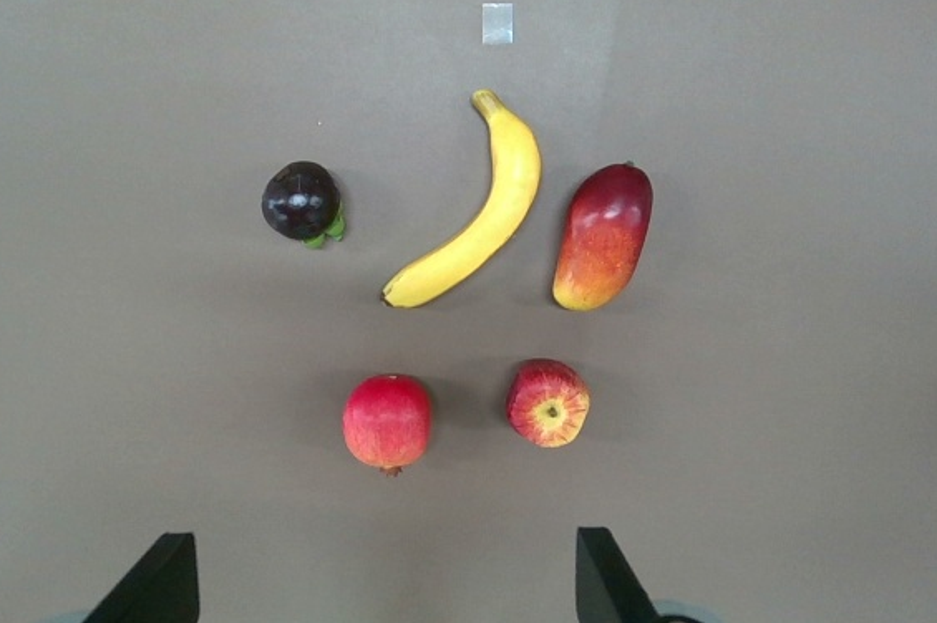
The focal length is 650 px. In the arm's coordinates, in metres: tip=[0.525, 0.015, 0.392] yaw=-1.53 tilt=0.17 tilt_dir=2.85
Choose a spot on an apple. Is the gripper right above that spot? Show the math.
Apple: at (549, 393)
Where the gripper would land: (442, 269)
Error right in the image ≈ 0.085 m
Error up in the image ≈ -0.098 m
Image right, in the arm's axes = (cos(yaw), sin(yaw)) = (cos(-1.53), sin(-1.53)) = (0.041, -0.999)
Image up, in the arm's axes = (-sin(yaw), cos(yaw)) = (0.999, 0.041)
Move = error right * image right + error up * image up = 0.085 * (0.041, -0.999) + (-0.098) * (0.999, 0.041) = (-0.094, -0.089) m
New position = tip + move = (0.525, 0.015) + (-0.094, -0.089) = (0.431, -0.074) m
Distance to move = sqrt((-0.094)^2 + (-0.089)^2) = 0.129 m
Lined up (within 0.02 m)? 0.129 >= 0.02, so no
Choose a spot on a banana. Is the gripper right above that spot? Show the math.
Banana: at (450, 262)
Where the gripper would land: (442, 269)
Error right in the image ≈ 0.006 m
Error up in the image ≈ 0.005 m
Image right, in the arm's axes = (cos(yaw), sin(yaw)) = (cos(-1.53), sin(-1.53)) = (0.041, -0.999)
Image up, in the arm's axes = (-sin(yaw), cos(yaw)) = (0.999, 0.041)
Move = error right * image right + error up * image up = 0.006 * (0.041, -0.999) + 0.005 * (0.999, 0.041) = (0.005, -0.006) m
New position = tip + move = (0.525, 0.015) + (0.005, -0.006) = (0.530, 0.009) m
Distance to move = sqrt(0.005^2 + (-0.006)^2) = 0.008 m
Lined up (within 0.02 m)? 0.008 < 0.02, so yes
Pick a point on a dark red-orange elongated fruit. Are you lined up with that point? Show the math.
Dark red-orange elongated fruit: at (609, 216)
Where the gripper would land: (442, 269)
Error right in the image ≈ 0.127 m
Error up in the image ≈ 0.043 m
Image right, in the arm's axes = (cos(yaw), sin(yaw)) = (cos(-1.53), sin(-1.53)) = (0.041, -0.999)
Image up, in the arm's axes = (-sin(yaw), cos(yaw)) = (0.999, 0.041)
Move = error right * image right + error up * image up = 0.127 * (0.041, -0.999) + 0.043 * (0.999, 0.041) = (0.048, -0.125) m
New position = tip + move = (0.525, 0.015) + (0.048, -0.125) = (0.573, -0.110) m
Distance to move = sqrt(0.048^2 + (-0.125)^2) = 0.134 m
Lined up (within 0.02 m)? 0.134 >= 0.02, so no
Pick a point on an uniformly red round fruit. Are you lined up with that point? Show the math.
Uniformly red round fruit: at (387, 410)
Where the gripper would land: (442, 269)
Error right in the image ≈ -0.046 m
Error up in the image ≈ -0.112 m
Image right, in the arm's axes = (cos(yaw), sin(yaw)) = (cos(-1.53), sin(-1.53)) = (0.041, -0.999)
Image up, in the arm's axes = (-sin(yaw), cos(yaw)) = (0.999, 0.041)
Move = error right * image right + error up * image up = -0.046 * (0.041, -0.999) + (-0.112) * (0.999, 0.041) = (-0.114, 0.041) m
New position = tip + move = (0.525, 0.015) + (-0.114, 0.041) = (0.411, 0.056) m
Distance to move = sqrt((-0.114)^2 + 0.041^2) = 0.121 m
Lined up (within 0.02 m)? 0.121 >= 0.02, so no
